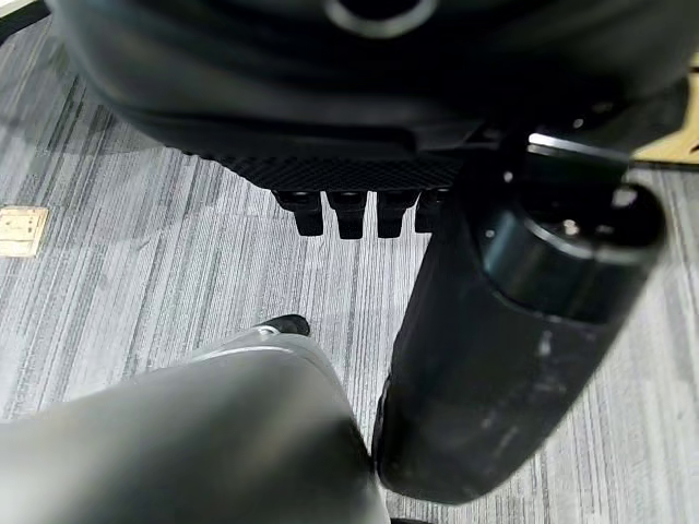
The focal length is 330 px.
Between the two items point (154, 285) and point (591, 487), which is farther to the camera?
point (154, 285)

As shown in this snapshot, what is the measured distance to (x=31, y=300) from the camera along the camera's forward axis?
66.0 cm

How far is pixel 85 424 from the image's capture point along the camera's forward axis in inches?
3.26

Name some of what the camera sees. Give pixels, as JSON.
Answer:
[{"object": "small pale plate", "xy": [21, 230]}]

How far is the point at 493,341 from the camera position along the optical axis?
0.052 meters

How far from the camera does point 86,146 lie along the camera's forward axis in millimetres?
766

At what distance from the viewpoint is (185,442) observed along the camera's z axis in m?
0.085

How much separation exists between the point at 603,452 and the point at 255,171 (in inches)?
28.51

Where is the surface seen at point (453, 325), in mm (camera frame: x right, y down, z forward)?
(14, 9, 54)

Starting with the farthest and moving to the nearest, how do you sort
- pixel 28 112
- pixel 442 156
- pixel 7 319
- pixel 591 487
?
1. pixel 28 112
2. pixel 7 319
3. pixel 591 487
4. pixel 442 156

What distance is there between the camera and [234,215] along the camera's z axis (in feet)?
2.331

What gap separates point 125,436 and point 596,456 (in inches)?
27.87

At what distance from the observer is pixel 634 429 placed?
57.0 centimetres

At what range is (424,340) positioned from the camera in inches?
2.37

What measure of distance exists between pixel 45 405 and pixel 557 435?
921 millimetres

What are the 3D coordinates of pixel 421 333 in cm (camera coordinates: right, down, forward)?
(1.0, 1.1, 6.1)

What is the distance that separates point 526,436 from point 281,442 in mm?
66

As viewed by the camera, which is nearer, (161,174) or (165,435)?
(165,435)
